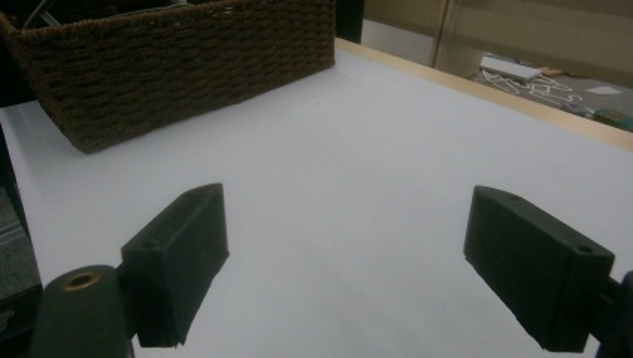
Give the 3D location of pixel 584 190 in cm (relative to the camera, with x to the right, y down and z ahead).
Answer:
(24.9, 0.9, 29.7)

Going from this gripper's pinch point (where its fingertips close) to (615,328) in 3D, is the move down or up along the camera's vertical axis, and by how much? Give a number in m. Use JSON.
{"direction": "down", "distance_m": 0.020}

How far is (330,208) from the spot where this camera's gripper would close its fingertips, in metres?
0.170

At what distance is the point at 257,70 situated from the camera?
1.414ft

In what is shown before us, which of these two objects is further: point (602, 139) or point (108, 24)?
point (602, 139)

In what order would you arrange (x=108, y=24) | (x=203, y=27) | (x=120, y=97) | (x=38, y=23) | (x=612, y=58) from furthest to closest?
(x=612, y=58) → (x=38, y=23) → (x=203, y=27) → (x=120, y=97) → (x=108, y=24)

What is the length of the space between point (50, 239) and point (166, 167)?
0.111m

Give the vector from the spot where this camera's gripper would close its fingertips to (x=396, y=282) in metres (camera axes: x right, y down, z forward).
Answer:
(0.048, 0.063, 0.114)

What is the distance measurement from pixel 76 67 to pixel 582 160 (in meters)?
0.508

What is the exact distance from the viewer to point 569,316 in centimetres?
6.9

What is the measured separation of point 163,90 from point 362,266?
29.2cm

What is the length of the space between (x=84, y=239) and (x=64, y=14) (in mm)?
431

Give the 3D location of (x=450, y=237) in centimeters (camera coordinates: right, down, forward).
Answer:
(10.7, 4.6, 25.6)

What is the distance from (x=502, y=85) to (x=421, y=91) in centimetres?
195.0

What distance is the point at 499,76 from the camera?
2.144 meters

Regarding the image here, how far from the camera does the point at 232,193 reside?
297 mm

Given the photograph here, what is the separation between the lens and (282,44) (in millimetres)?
440

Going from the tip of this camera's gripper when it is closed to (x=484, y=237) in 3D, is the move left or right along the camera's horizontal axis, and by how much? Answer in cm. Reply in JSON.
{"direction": "right", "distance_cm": 3.9}

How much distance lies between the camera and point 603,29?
1.242 metres

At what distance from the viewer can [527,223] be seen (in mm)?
77

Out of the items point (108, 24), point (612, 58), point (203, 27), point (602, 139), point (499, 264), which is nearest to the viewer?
point (499, 264)

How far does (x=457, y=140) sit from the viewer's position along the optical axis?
0.360 m

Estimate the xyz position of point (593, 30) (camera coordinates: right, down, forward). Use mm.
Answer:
(1092, -588, 1265)

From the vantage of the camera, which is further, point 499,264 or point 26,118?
point 26,118

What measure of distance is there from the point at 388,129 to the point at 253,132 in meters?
0.159

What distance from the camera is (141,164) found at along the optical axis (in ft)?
1.085

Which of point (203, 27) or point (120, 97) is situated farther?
point (203, 27)
